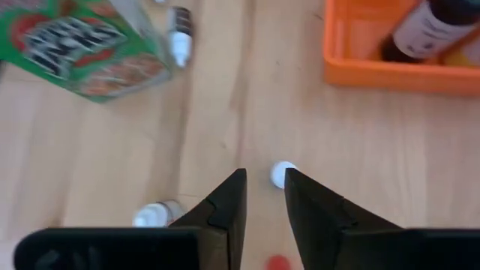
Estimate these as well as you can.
How far is the orange bin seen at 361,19 from the end of the gripper fingers? (Unit: metres)

roughly 0.176 m

How far is the white cap seen at 277,172 from the end of the gripper fingers? (Unit: metres)

roughly 0.051 m

